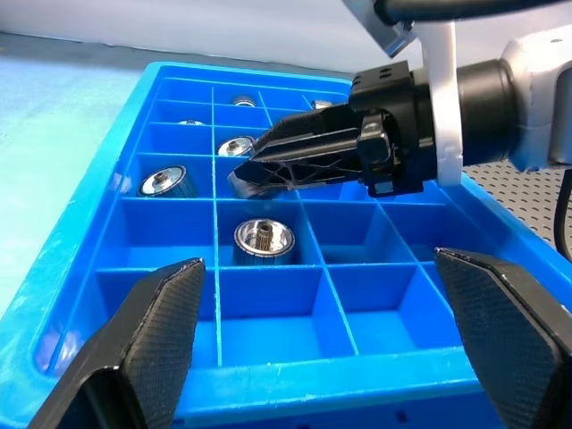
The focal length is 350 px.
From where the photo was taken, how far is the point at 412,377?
0.11m

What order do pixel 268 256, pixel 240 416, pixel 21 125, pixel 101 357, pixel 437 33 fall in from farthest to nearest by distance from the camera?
pixel 21 125 → pixel 268 256 → pixel 437 33 → pixel 240 416 → pixel 101 357

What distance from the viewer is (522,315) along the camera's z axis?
6.7cm

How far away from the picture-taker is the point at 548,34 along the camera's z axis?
149mm

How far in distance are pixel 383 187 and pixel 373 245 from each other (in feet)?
0.24

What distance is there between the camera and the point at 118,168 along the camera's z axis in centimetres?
19.2

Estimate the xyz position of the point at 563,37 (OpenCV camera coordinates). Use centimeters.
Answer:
(11.6, -7.6, 14.5)

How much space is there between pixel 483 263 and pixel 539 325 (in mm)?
20

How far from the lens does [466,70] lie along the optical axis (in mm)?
162

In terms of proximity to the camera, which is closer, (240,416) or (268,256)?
(240,416)

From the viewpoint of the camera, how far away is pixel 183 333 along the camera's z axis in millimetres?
84

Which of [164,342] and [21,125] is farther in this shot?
[21,125]

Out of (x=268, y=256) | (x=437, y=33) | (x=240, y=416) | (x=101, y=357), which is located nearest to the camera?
(x=101, y=357)

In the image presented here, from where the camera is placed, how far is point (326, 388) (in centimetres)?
10.5

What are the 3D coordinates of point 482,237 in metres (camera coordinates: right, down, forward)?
(0.121, 0.012, 0.214)

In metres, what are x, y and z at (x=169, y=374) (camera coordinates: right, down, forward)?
(-0.025, 0.034, 0.074)

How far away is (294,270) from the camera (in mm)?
186

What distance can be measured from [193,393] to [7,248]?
228 millimetres

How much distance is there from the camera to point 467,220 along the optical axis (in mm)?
224

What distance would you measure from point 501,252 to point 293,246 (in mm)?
120

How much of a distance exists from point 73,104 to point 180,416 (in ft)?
1.54

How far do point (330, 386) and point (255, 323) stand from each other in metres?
0.09
